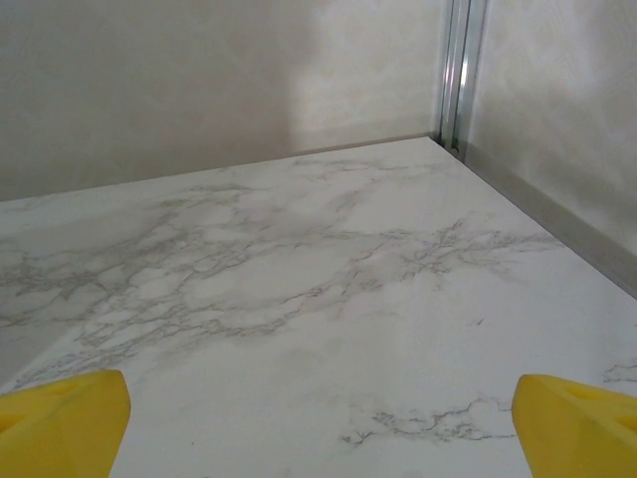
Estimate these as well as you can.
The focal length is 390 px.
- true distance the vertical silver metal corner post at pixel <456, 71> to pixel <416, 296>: 13 inches
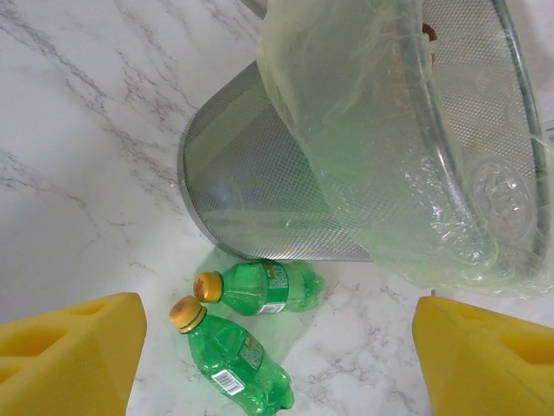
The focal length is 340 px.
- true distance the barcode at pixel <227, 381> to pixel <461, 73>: 15 inches
